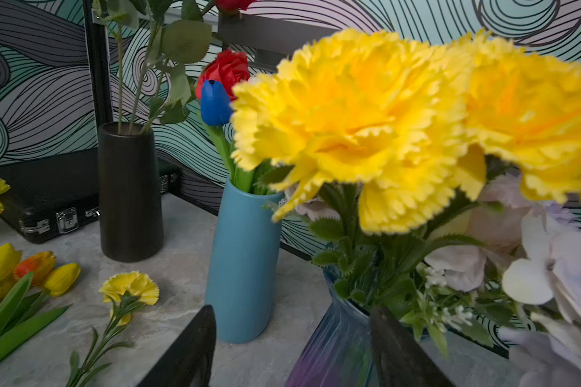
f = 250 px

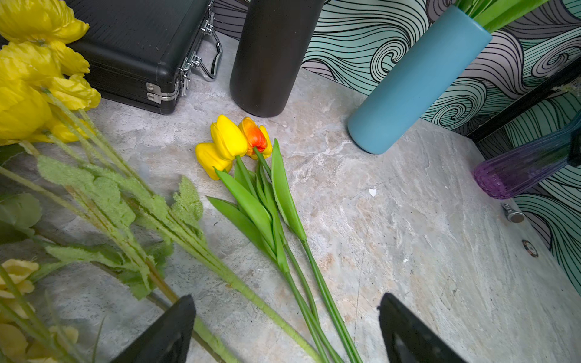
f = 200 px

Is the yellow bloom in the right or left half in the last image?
left
